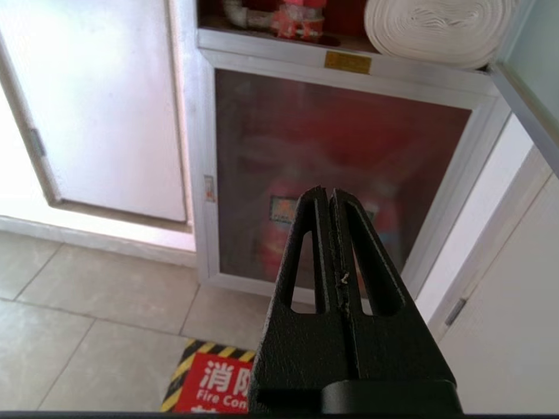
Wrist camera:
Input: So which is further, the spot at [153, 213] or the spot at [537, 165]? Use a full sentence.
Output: For the spot at [153, 213] versus the spot at [537, 165], the deeper object is the spot at [153, 213].
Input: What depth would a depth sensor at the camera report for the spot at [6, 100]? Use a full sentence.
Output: Seen from the camera, the spot at [6, 100] lies at a depth of 1.2 m.
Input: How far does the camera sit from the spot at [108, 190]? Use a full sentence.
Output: The spot at [108, 190] appears at a camera distance of 1.4 m.
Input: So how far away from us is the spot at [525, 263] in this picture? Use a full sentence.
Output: Seen from the camera, the spot at [525, 263] lies at a depth of 0.7 m.
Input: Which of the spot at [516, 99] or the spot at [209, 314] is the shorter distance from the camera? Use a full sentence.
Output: The spot at [516, 99] and the spot at [209, 314] differ in depth, and the closer of them is the spot at [516, 99].
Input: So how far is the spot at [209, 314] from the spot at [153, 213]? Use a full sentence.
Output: As the crow flies, the spot at [209, 314] to the spot at [153, 213] is 0.4 m.
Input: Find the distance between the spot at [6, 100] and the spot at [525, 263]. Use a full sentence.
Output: A string stretched from the spot at [6, 100] to the spot at [525, 263] would measure 1.5 m.
